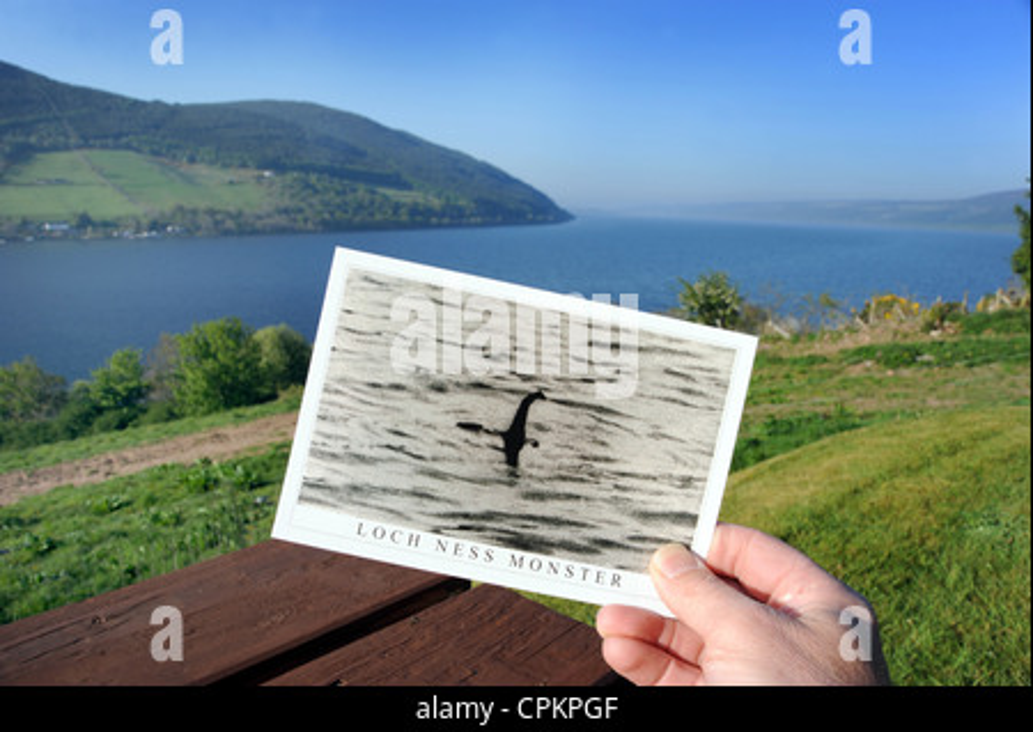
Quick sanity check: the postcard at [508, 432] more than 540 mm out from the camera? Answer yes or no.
No.
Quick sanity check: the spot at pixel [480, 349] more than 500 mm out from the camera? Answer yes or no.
No.
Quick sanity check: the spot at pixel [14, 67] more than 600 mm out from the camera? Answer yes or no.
No.
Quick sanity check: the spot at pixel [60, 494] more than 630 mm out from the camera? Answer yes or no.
No.
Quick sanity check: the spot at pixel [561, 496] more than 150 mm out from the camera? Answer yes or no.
Yes.
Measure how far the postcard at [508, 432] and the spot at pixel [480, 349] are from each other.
About 3.0 cm.
